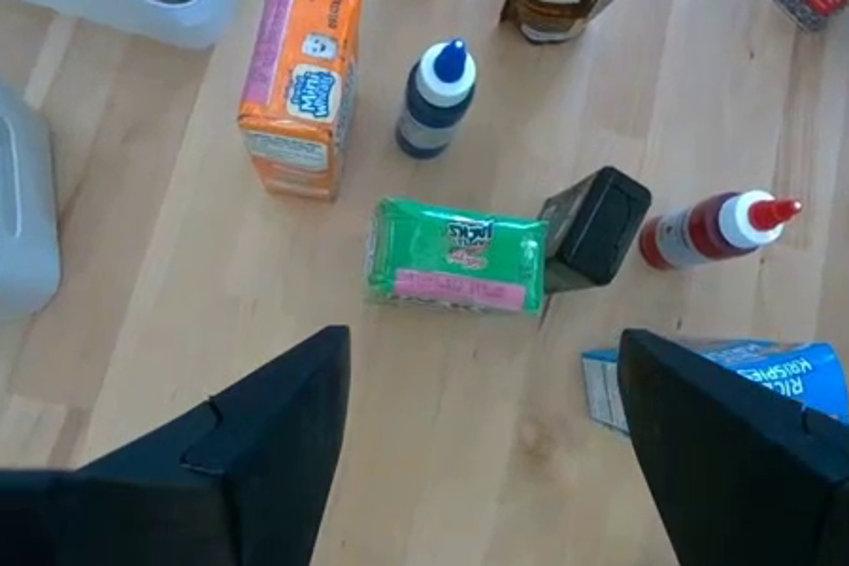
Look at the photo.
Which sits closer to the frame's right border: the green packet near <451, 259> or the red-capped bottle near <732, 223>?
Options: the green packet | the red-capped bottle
the red-capped bottle
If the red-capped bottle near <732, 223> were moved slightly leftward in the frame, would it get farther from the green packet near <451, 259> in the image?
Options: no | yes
no
